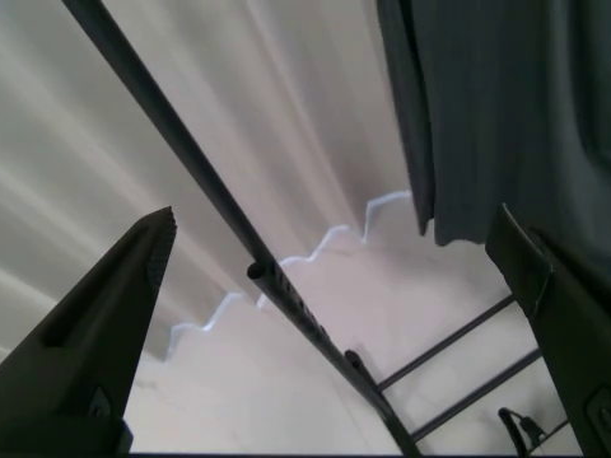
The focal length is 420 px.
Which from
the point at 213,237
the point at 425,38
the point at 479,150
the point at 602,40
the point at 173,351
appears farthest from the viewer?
the point at 173,351

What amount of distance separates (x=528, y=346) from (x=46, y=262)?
3.977 feet

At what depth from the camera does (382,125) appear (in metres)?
1.226

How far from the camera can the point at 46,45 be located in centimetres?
75.4

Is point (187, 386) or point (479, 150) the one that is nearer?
point (479, 150)

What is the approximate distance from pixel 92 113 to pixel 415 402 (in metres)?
1.015

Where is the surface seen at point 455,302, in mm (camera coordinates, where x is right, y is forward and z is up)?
(417, 1160, -205)

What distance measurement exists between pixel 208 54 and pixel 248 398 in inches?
36.62

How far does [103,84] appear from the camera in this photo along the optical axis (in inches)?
33.14

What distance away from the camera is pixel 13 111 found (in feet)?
2.614

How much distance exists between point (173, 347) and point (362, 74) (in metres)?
1.049

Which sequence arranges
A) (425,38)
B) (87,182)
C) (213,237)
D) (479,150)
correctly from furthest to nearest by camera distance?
(213,237) → (87,182) → (479,150) → (425,38)

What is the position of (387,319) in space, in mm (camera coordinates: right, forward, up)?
(237, 1201, -263)

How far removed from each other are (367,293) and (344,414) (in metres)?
0.356

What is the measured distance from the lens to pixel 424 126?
681 millimetres

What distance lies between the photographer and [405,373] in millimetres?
1091

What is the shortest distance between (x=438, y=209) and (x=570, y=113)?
0.321 m

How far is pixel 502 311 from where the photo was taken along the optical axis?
1.097 meters

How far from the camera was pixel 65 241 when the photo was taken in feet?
3.342

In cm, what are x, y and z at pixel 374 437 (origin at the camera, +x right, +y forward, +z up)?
(17.3, 102.9, -51.9)

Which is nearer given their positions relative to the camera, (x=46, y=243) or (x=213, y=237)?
(x=46, y=243)

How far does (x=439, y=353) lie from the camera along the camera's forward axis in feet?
3.576

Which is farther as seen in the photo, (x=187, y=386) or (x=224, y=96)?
(x=187, y=386)
